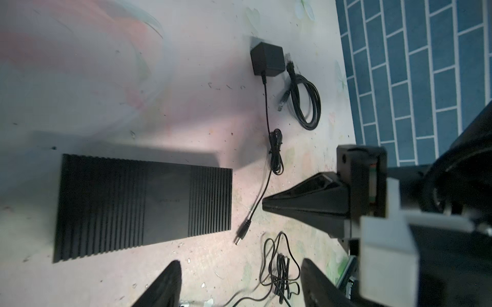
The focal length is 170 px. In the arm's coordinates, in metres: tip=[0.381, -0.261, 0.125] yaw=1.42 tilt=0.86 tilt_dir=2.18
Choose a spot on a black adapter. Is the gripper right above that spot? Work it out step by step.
Black adapter: at (267, 53)
Where the gripper would land: (177, 233)
Gap right in the picture ≈ 0.123 m
Gap up in the picture ≈ 0.217 m
Picture right, in the arm's axes = (cos(yaw), sin(yaw)) = (cos(1.42), sin(1.42)) = (0.150, 0.989)
Picture up, in the arm's axes = (-sin(yaw), cos(yaw)) = (-0.989, 0.150)
Move = gap right · picture right + gap up · picture up = 0.123 · (0.150, 0.989) + 0.217 · (-0.989, 0.150) = (-0.196, 0.154) m
New position = tip + move = (0.381, -0.261) + (-0.196, 0.154) = (0.185, -0.107) m
Distance to move = √((-0.196)² + 0.154²) = 0.249 m
Lined up (within 0.02 m)? 0.249 ≥ 0.02, so no
